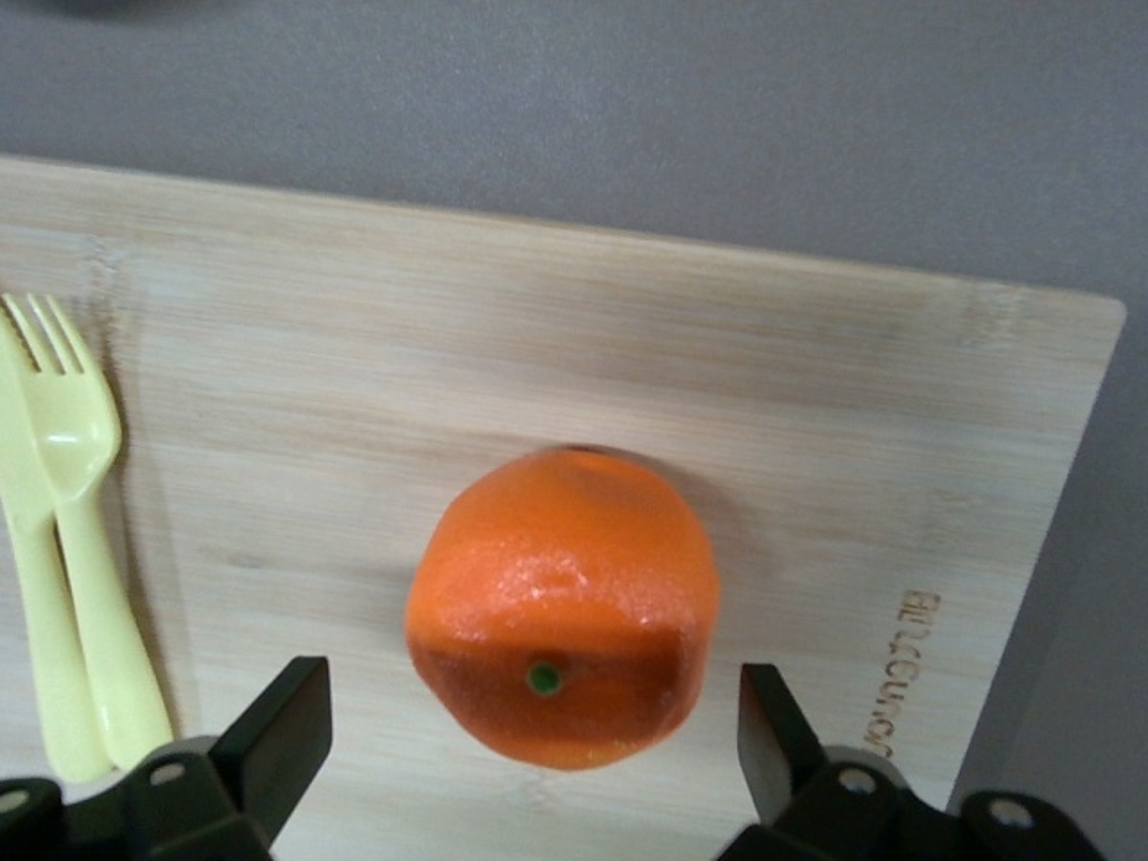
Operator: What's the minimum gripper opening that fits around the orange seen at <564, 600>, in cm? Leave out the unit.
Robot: 6.8
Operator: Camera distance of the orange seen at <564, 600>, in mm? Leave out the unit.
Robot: 145
